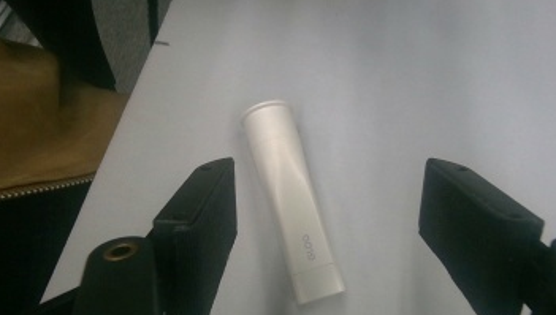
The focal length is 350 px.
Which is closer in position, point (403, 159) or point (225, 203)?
point (225, 203)

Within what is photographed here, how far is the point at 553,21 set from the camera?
22.3 centimetres

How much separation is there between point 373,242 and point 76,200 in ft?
0.557

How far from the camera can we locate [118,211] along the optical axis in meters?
0.165

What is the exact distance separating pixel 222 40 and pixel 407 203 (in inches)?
5.50

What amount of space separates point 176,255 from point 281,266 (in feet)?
0.321

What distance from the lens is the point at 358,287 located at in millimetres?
156

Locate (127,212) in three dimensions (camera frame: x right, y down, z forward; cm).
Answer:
(-7.1, 2.6, 16.5)

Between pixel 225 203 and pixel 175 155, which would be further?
pixel 175 155

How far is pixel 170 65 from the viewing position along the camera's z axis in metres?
0.198

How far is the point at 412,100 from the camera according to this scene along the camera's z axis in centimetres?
19.6

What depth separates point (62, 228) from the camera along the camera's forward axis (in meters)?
0.198

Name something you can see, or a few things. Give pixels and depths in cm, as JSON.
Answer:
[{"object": "short white marker", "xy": [292, 208], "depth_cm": 14.5}, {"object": "brown sleeve", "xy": [19, 119], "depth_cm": 21.3}]

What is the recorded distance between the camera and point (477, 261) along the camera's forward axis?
2.91 inches

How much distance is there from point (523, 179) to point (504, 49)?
8.8cm

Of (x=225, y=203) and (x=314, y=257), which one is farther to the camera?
(x=314, y=257)

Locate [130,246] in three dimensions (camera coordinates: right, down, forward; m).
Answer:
(-0.029, 0.017, 0.068)

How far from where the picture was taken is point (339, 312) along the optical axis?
0.497ft
